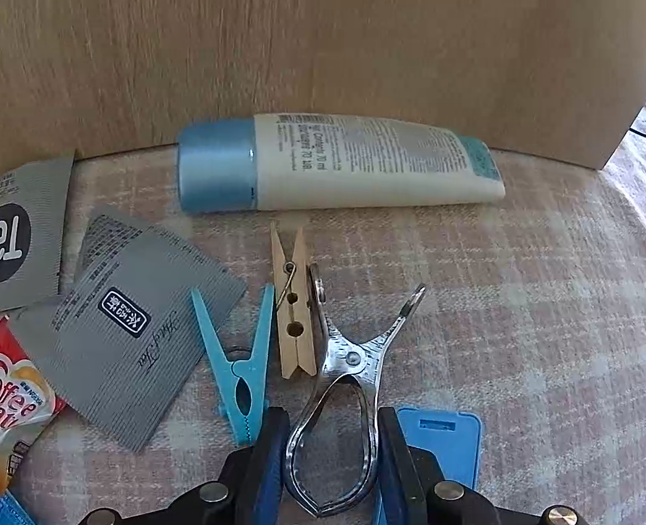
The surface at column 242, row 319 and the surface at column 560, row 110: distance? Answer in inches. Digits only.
7.0
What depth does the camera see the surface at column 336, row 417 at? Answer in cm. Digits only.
11.5
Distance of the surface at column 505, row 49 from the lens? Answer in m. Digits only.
0.126
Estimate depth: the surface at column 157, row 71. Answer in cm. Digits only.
11.9
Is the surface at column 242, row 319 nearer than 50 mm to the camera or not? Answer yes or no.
no
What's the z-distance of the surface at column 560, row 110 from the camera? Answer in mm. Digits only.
155
